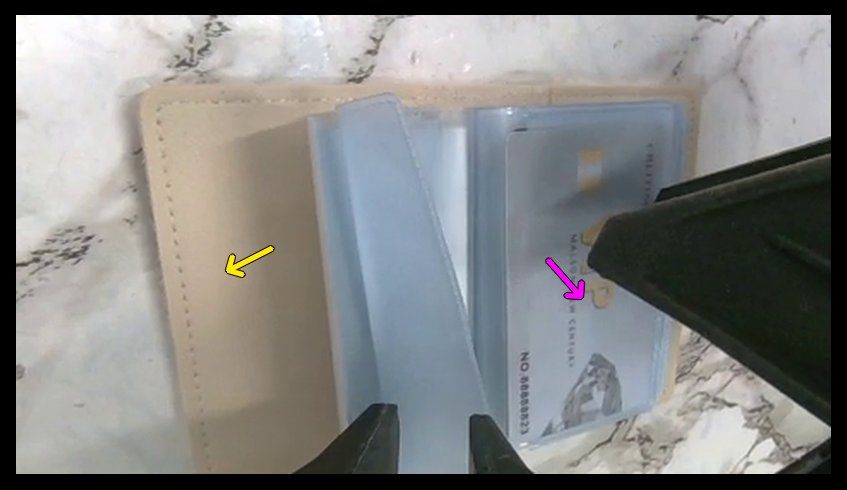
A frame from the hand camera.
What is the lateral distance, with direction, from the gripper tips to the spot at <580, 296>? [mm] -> Should be 41mm to the right.
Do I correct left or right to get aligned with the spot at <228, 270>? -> Should be left.
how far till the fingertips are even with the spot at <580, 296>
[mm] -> About 49mm.
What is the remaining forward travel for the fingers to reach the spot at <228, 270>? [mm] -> Close to 27mm.
